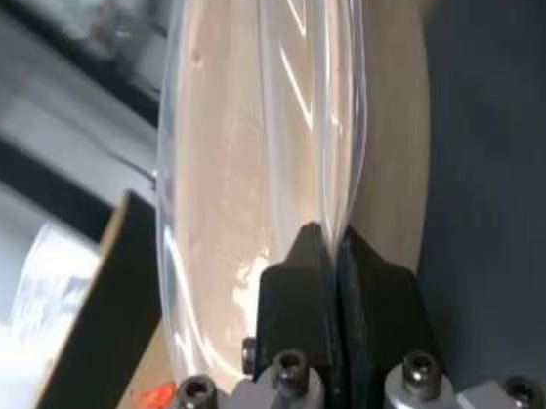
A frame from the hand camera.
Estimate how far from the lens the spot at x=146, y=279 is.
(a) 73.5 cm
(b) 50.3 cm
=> b
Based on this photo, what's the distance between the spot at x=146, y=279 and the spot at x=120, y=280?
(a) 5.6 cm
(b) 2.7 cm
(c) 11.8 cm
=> b
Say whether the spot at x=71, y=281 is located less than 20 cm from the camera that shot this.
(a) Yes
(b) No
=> b
